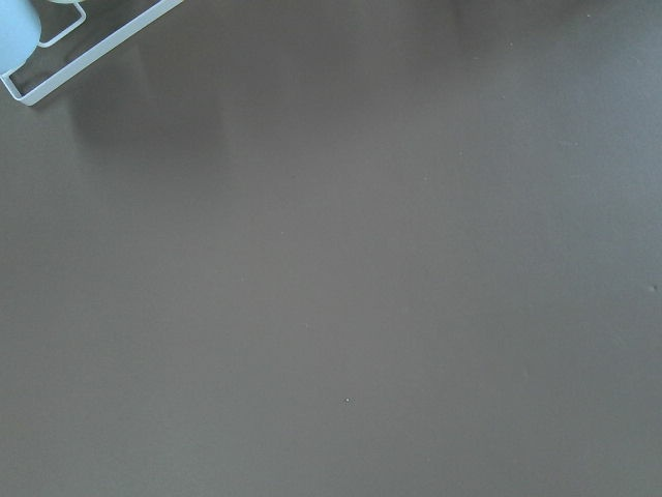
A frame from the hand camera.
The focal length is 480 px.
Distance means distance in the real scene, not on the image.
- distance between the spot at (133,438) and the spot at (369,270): 233 mm
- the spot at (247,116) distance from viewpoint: 389 mm
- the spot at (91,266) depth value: 389 mm
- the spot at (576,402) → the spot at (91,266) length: 404 mm
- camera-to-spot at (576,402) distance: 383 mm
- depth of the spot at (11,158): 390 mm
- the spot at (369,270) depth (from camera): 386 mm
